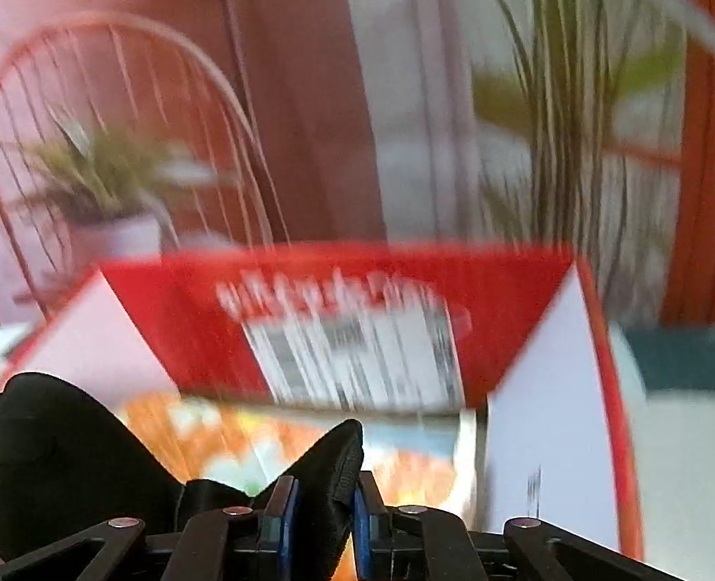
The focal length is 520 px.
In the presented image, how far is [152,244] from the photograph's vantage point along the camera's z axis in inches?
22.37

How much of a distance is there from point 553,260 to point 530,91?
0.21 meters

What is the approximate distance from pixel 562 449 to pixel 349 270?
5.75 inches

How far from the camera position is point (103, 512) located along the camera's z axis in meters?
0.18

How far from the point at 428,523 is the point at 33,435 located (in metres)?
0.16

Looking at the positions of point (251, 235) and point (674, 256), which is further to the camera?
point (251, 235)

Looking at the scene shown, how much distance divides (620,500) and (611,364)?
2.40 inches

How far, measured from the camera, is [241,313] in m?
0.32

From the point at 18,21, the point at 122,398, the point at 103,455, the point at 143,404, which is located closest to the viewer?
the point at 103,455

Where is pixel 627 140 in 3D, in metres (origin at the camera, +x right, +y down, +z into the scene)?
(0.227, -0.133, 0.387)

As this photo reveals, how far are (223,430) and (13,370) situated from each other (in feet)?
0.42

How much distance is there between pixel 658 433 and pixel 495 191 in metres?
0.25

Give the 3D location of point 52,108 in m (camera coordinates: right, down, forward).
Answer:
(-0.328, -0.213, 0.484)

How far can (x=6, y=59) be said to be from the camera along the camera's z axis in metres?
0.45

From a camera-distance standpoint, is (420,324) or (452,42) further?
(452,42)

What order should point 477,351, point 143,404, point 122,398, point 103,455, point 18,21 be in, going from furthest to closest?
point 18,21
point 122,398
point 477,351
point 143,404
point 103,455

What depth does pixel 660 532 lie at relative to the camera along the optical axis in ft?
0.77

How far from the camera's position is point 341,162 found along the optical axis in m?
0.47

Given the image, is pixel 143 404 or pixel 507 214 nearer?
pixel 143 404

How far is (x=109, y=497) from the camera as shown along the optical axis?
18.2 cm

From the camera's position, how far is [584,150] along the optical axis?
40.6 cm

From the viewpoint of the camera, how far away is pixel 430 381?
0.31m

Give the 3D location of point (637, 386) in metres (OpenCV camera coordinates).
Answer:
(0.200, 0.062, 0.330)
